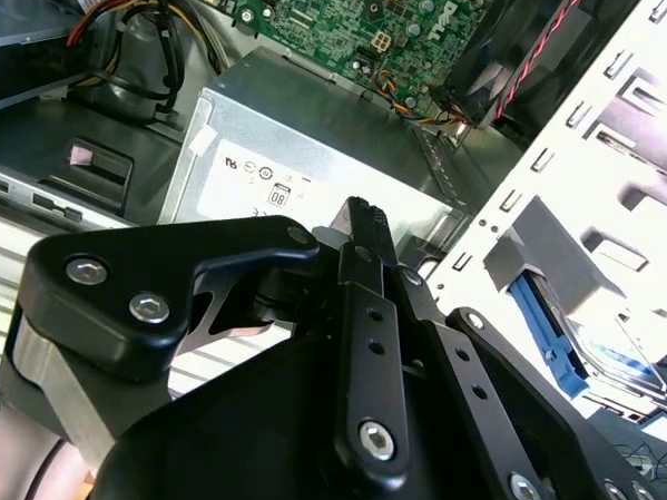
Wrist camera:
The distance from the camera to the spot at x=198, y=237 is 9.7 centimeters.
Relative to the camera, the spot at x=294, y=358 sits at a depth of 8.2 centimeters.
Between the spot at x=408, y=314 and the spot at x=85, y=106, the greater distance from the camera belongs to the spot at x=85, y=106.
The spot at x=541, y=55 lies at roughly 18.0 centimeters from the camera.
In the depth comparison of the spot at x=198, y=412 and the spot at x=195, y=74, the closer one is the spot at x=198, y=412.
